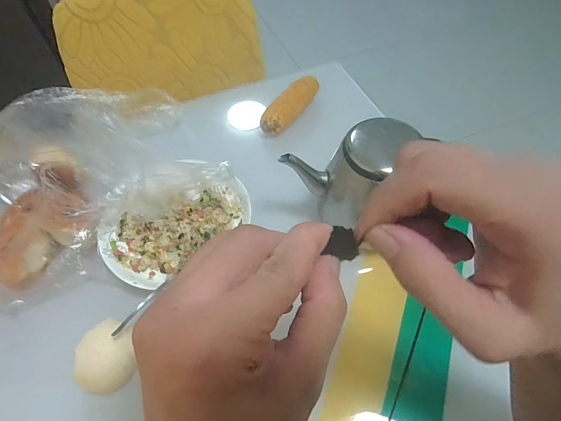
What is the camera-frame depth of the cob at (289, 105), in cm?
58.6
